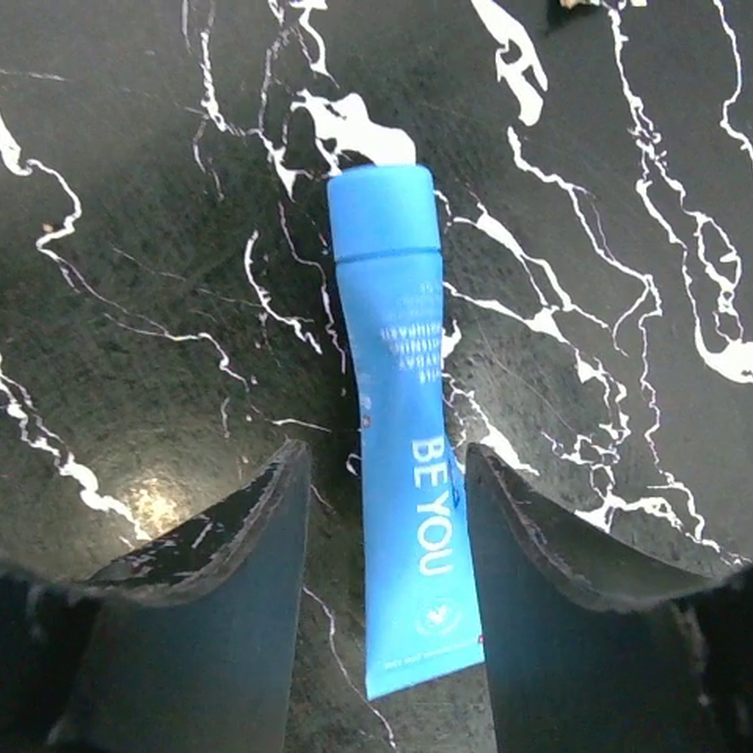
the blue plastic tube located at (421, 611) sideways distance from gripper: right 0.3 in
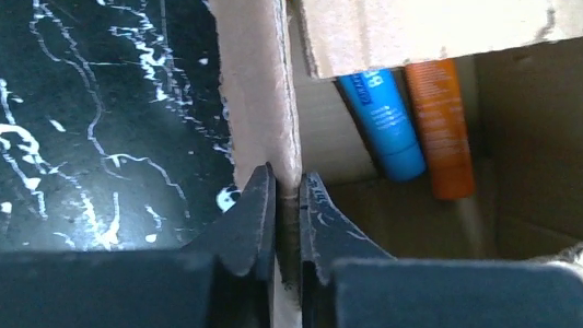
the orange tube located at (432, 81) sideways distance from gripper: right 3.6 in
